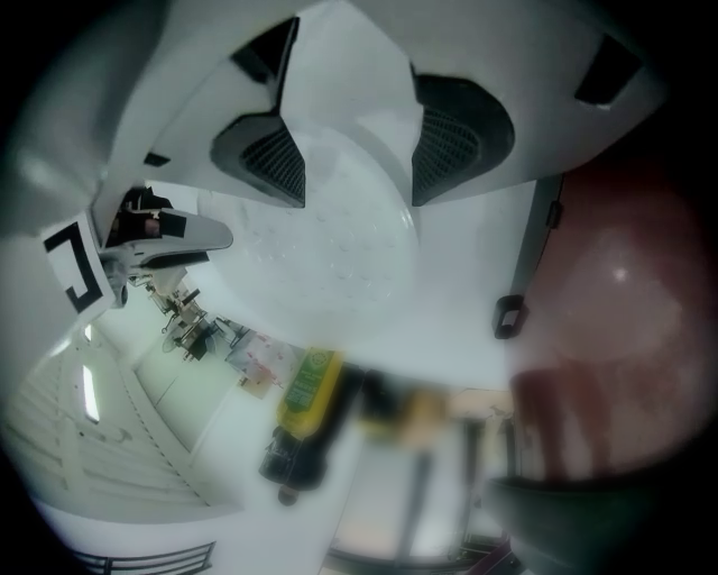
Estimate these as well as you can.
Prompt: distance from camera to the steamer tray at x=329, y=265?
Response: Somewhere near 17.7 cm.

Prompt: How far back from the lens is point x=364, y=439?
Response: Looks like 187.8 cm.

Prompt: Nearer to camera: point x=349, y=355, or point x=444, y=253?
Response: Point x=444, y=253, it seems.

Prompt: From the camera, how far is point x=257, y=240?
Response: Maybe 18.1 cm.

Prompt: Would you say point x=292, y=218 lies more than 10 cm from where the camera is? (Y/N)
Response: Y

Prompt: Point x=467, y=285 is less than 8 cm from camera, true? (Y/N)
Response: N

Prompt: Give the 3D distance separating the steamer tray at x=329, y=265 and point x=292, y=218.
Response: Somewhere around 6.1 cm.

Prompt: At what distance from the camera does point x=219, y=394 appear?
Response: It's roughly 213.9 cm from the lens.

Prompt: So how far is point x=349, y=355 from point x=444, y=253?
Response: Somewhere around 23.6 cm.

